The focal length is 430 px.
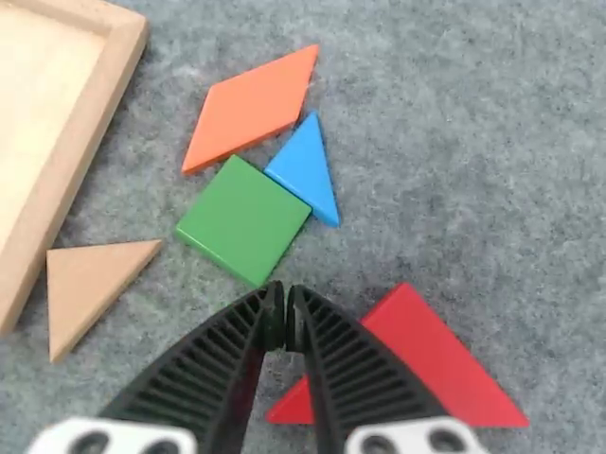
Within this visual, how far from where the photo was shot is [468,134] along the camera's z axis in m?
0.192

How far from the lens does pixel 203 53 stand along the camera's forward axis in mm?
173

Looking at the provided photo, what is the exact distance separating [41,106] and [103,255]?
0.201ft

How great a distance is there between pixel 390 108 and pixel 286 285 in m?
0.090

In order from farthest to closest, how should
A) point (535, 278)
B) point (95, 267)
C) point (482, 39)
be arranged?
point (482, 39) → point (535, 278) → point (95, 267)

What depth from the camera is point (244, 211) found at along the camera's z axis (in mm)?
153

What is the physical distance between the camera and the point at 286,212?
0.515ft

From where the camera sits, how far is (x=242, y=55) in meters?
0.177

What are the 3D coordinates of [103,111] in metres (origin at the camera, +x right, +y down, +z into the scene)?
(-0.073, -0.041, 0.150)

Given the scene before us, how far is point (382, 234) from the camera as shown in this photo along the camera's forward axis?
0.172 m

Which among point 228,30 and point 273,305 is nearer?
point 273,305

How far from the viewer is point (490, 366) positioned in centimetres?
16.9

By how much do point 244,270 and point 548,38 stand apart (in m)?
0.198

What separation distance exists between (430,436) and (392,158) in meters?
0.126

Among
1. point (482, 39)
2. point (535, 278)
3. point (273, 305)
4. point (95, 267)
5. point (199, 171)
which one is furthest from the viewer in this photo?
point (482, 39)

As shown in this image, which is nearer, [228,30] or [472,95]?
[228,30]

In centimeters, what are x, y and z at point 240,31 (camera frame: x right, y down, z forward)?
(-3.0, -8.2, 17.9)

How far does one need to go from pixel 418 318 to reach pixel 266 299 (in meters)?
0.064

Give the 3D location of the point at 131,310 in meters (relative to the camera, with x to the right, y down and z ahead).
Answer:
(-0.062, 0.028, 0.145)

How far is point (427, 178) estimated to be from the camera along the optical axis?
182 mm

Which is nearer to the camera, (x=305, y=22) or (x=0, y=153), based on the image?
(x=0, y=153)

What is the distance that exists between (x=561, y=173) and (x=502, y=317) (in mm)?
77

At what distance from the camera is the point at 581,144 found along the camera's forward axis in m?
0.207
